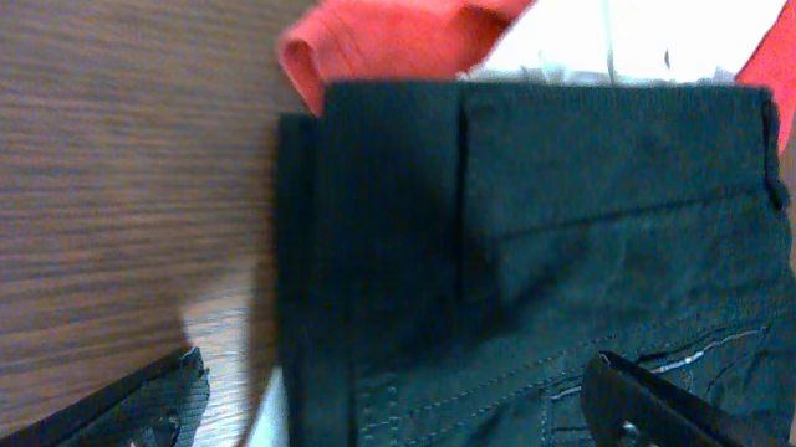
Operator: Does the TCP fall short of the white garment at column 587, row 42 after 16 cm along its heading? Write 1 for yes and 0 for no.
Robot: 0
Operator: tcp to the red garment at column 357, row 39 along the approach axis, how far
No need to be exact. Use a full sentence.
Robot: In the pointing direction, the distance still to close between the jaws and the red garment at column 357, row 39 is 6 cm.
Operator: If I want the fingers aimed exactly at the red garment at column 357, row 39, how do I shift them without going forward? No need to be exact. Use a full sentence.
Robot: Relative to where the gripper currently aims, the red garment at column 357, row 39 lies 1 cm left and 7 cm up.
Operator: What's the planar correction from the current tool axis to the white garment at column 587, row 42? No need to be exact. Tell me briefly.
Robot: Move 7 cm right and 7 cm up.
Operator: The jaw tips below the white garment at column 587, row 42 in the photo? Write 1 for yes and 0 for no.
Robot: 1.
